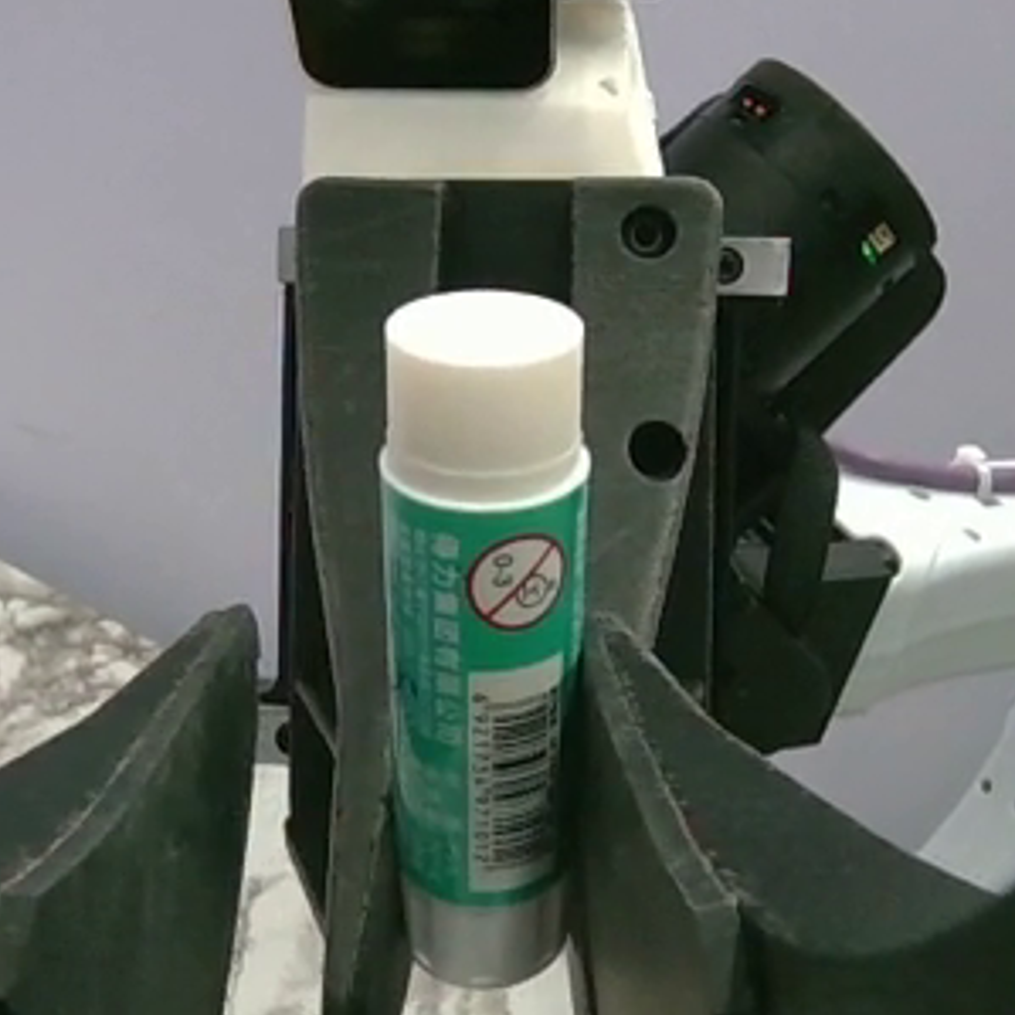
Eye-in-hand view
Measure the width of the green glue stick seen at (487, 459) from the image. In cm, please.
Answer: 1.8 centimetres
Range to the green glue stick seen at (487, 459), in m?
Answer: 0.116 metres
